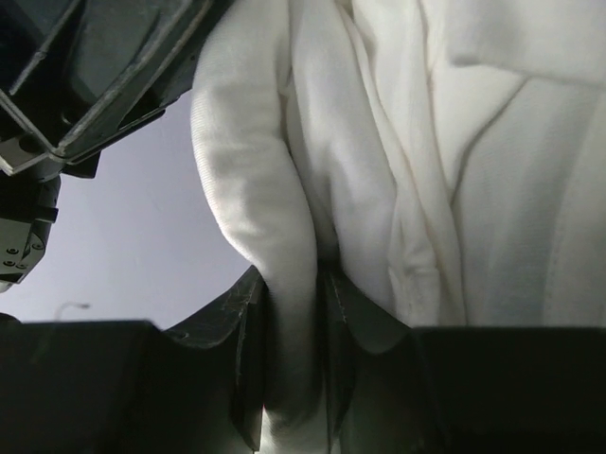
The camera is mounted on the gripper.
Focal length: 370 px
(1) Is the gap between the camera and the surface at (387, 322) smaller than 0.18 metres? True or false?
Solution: True.
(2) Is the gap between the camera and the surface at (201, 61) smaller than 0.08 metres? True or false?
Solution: False.
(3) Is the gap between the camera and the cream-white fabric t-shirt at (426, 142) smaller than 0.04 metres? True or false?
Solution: False.
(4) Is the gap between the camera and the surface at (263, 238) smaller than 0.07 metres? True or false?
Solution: False.
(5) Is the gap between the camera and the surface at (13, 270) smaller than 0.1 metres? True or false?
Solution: False.
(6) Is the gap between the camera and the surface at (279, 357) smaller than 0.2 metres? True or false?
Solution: True.
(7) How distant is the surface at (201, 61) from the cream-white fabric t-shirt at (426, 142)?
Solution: ~0.068 metres.
